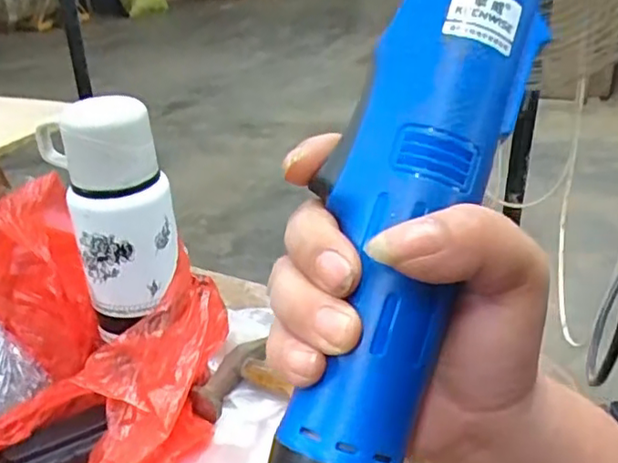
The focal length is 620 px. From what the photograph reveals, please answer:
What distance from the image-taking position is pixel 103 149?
1.370 feet

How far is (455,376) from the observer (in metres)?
0.189

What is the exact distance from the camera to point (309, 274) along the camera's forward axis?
181mm

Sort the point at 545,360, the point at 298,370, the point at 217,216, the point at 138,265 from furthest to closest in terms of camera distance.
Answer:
the point at 217,216, the point at 545,360, the point at 138,265, the point at 298,370

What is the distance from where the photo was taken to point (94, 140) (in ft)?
1.357

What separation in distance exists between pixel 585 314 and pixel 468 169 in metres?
1.931

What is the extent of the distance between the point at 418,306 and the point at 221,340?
0.379 m

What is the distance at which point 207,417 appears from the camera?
1.636ft

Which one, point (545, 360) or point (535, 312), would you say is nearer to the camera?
point (535, 312)

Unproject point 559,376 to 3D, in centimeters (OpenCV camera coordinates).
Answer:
(62.2, 36.1, 155.3)

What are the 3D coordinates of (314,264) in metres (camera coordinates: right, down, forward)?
(0.002, 0.010, 0.180)

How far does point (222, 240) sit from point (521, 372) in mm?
2308

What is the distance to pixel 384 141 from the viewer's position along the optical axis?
0.625ft

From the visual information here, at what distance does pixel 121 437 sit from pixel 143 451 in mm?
22

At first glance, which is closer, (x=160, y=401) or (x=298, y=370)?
(x=298, y=370)

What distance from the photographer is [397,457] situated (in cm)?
17.4

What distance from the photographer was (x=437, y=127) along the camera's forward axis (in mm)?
181

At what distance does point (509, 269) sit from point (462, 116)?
47 mm

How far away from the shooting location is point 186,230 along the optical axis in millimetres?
2358

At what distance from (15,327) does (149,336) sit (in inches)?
4.90

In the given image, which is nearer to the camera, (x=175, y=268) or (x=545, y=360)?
(x=175, y=268)

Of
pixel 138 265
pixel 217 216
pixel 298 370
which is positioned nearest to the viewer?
pixel 298 370

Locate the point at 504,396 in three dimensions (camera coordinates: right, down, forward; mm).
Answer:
(59, 50, 188)
